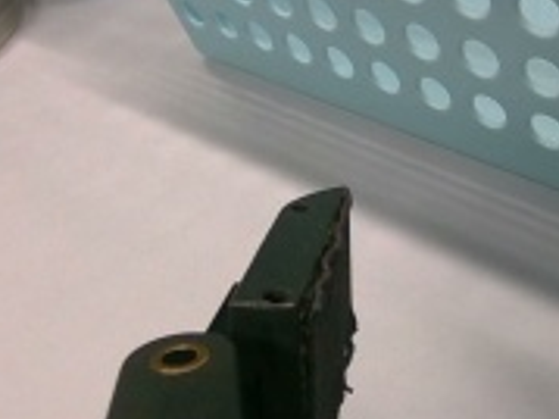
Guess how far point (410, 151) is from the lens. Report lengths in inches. 7.0 in
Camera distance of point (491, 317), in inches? 5.5 in
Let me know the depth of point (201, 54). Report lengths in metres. 0.237 m
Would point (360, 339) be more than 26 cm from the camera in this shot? no
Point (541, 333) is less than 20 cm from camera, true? yes
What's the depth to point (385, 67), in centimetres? 16.2 cm
